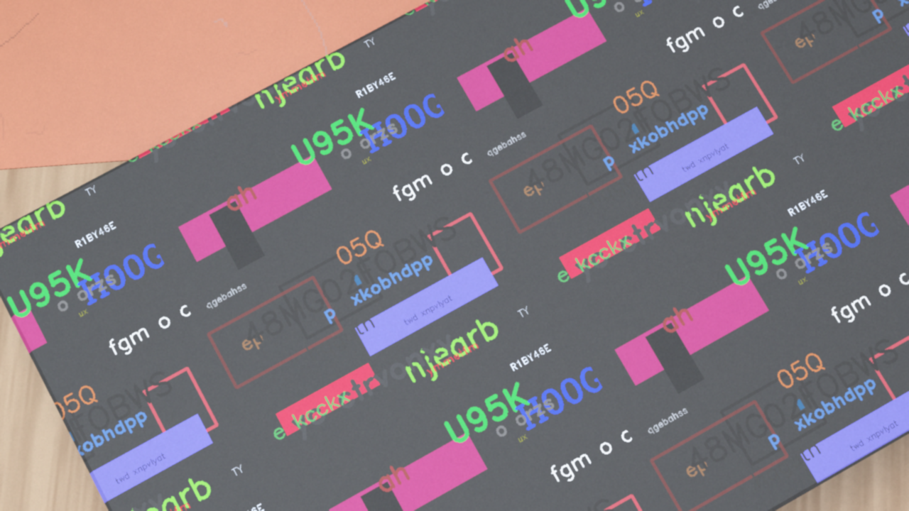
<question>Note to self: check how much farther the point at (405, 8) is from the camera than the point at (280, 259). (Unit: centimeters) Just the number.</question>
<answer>6.1</answer>
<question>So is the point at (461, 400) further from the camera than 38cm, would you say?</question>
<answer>no</answer>
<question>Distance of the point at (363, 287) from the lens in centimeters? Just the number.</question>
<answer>27.6</answer>
